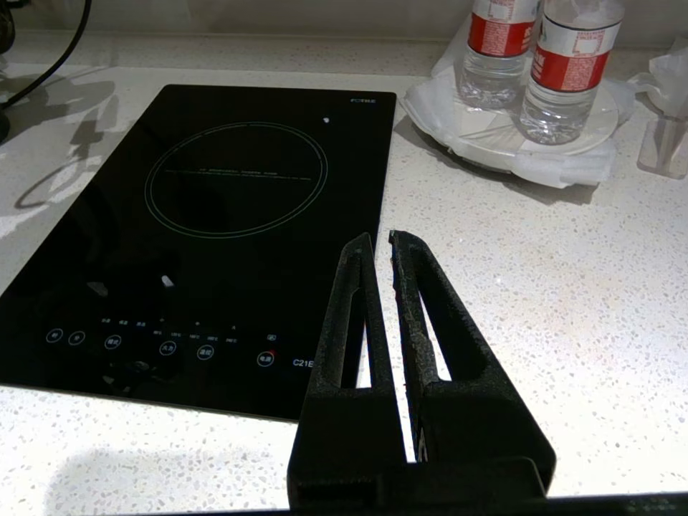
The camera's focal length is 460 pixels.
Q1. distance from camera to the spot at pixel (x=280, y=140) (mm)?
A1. 517 mm

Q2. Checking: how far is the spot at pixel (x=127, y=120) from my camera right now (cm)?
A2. 56.1 cm

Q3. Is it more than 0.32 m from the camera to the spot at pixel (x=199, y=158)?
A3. Yes

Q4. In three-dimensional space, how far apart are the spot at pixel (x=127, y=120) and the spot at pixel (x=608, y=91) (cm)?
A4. 54.9 cm

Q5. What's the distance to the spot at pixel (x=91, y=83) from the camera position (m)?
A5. 0.627 m

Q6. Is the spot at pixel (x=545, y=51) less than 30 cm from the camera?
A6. No

